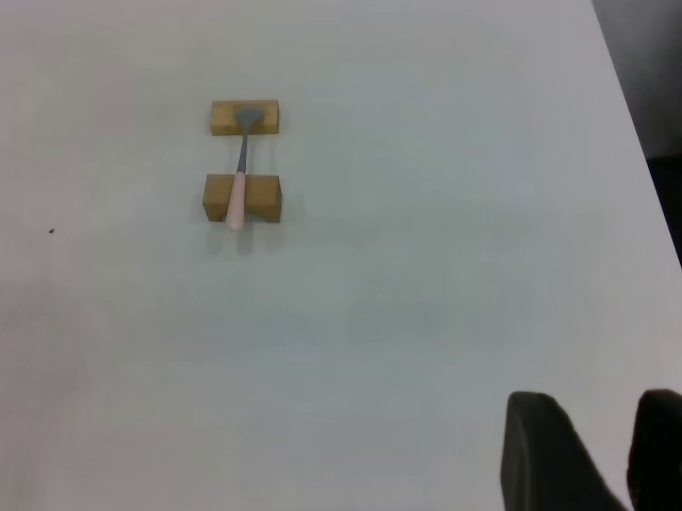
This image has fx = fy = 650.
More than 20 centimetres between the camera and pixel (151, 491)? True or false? true
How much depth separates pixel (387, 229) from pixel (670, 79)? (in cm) 39 centimetres
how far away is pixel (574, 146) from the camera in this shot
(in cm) 58 centimetres
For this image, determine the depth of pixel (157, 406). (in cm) 47 centimetres
